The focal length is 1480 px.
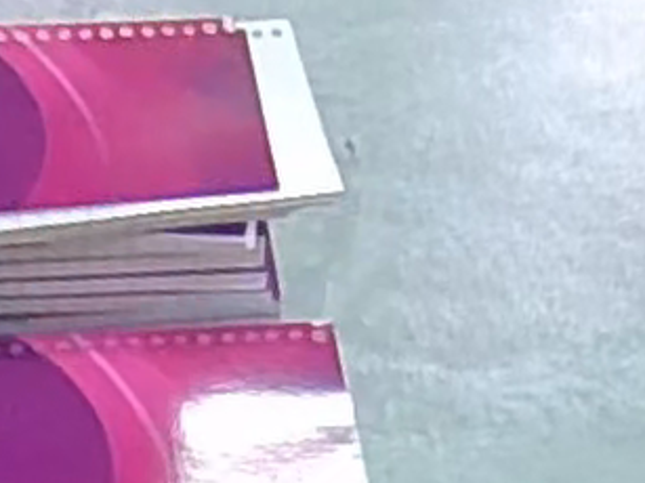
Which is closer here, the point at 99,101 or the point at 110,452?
the point at 110,452

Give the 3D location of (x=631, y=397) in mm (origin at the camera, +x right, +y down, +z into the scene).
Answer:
(114, 58, 547)

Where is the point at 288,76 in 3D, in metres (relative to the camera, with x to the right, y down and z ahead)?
(-0.010, -0.050, 0.453)

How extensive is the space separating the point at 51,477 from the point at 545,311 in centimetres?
26.5

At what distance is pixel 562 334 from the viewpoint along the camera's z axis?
0.571 m

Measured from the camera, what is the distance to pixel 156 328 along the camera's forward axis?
16.36 inches

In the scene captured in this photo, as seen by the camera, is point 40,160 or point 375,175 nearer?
point 40,160

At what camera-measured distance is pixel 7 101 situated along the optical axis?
1.424ft

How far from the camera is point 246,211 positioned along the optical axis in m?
0.416

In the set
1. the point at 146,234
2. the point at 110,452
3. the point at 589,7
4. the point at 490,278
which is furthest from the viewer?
the point at 589,7

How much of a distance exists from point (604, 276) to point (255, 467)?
0.265 metres

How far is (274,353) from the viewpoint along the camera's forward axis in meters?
0.407

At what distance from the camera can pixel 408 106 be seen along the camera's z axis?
26.89 inches

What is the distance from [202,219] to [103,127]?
0.138 ft

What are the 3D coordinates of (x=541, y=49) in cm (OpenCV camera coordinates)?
(10.5, -9.2, 71.7)

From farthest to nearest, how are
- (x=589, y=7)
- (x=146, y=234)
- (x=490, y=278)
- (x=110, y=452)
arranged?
(x=589, y=7) > (x=490, y=278) > (x=146, y=234) > (x=110, y=452)

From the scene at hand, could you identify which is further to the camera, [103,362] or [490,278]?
[490,278]

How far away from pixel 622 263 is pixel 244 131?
9.05 inches

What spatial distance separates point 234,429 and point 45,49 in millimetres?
142

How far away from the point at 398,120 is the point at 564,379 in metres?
0.172

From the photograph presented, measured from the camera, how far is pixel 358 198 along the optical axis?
2.077 ft

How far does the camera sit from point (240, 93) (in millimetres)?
445

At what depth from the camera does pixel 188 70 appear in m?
0.451
